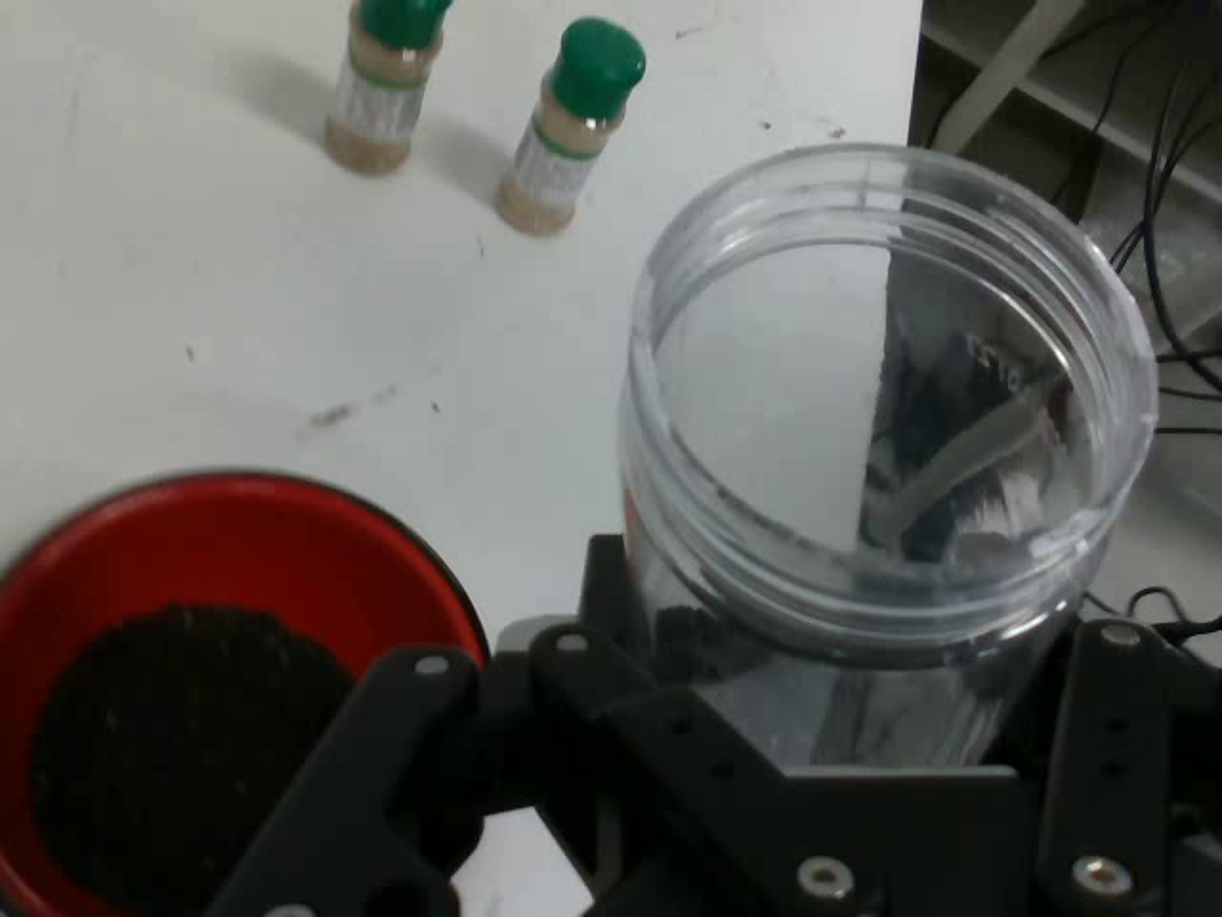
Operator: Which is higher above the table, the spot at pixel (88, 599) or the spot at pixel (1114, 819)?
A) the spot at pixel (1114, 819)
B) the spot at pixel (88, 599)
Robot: A
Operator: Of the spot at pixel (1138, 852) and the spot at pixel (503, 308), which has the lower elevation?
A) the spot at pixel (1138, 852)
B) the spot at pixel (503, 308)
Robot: B
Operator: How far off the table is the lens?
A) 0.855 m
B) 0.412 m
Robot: B
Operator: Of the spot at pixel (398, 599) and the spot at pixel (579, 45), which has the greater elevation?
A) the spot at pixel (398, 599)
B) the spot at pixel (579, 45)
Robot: B
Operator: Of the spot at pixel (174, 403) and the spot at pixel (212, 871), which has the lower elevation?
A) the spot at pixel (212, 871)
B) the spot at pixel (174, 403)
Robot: B
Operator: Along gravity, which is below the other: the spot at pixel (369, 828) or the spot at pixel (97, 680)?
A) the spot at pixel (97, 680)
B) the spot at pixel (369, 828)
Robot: A
